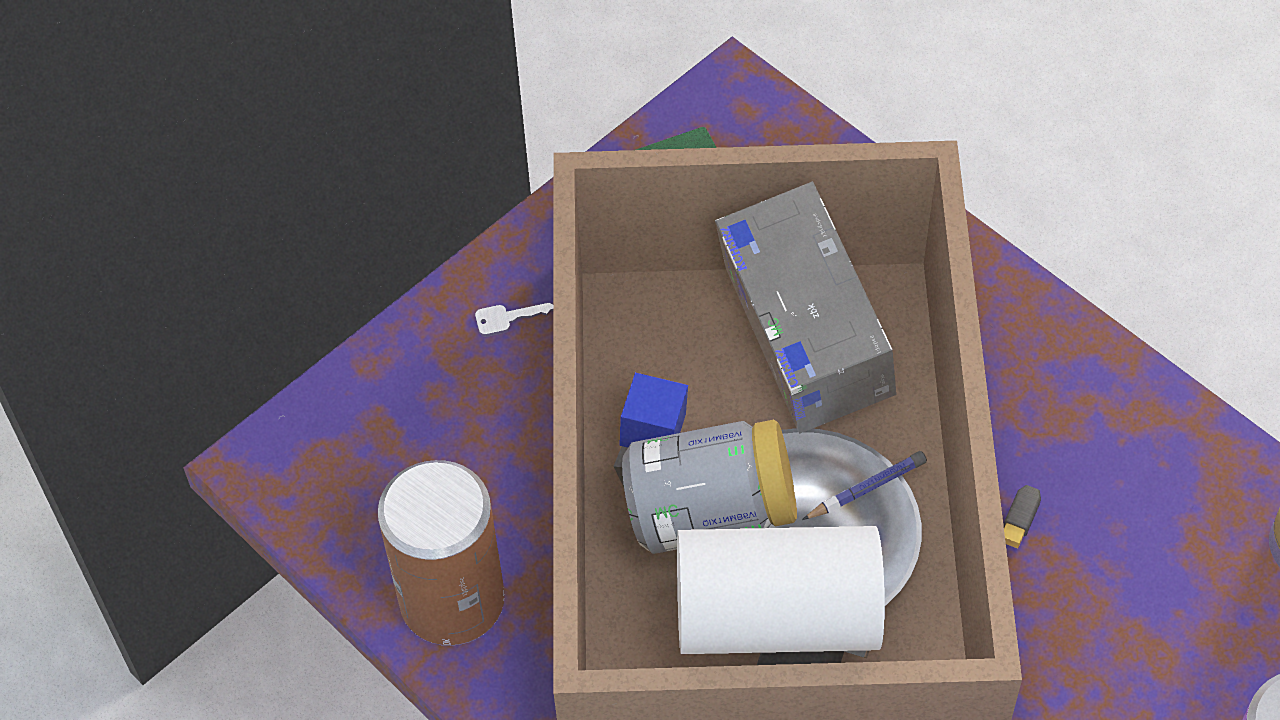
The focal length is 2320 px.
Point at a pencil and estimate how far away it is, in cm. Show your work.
Location: (868, 485)
Endpoints: (802, 519), (924, 455)
Span in pixels = √((924 − 802)² + (519 − 455)²) = 138 px
Physical span ≈ 8.7 cm
Depth = focal length × physical span / span in pixels = 2320 × 8.7 / 138 = 146.3 cm
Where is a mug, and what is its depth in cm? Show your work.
Location: (780, 590)
Endpoints: (678, 592), (883, 587)
Span in pixels = √((883 − 678)² + (592 − 587)²) = 205 px
Physical span ≈ 11.2 cm
Depth = focal length × physical span / span in pixels = 2320 × 11.2 / 205 = 126.8 cm
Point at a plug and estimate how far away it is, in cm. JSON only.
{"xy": [1021, 515], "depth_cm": 146.8}
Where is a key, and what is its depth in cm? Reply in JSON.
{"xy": [503, 318], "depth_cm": 156.9}
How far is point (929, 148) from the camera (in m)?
1.49
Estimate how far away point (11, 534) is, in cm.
232.3
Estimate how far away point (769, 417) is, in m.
1.52
